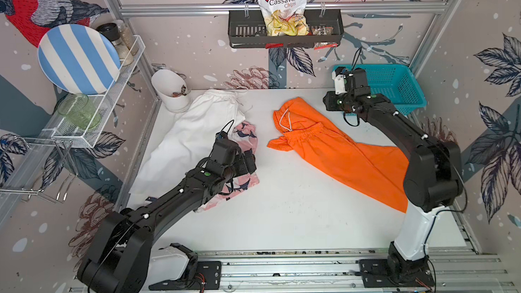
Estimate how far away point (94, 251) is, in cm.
42.8
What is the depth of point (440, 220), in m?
0.846
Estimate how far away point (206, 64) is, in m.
1.185
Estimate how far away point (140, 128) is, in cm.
116.0
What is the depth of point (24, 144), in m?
0.604
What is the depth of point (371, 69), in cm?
120.8
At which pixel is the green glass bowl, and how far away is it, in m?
(77, 108), 0.704 m
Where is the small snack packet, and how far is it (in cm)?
(317, 30), 92.4 cm
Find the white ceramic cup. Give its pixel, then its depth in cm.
(172, 89), 113.2 cm
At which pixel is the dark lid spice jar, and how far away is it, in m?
(112, 31), 0.804 m
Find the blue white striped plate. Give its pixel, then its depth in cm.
(78, 58), 73.2 cm
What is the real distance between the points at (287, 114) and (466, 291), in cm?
79.5
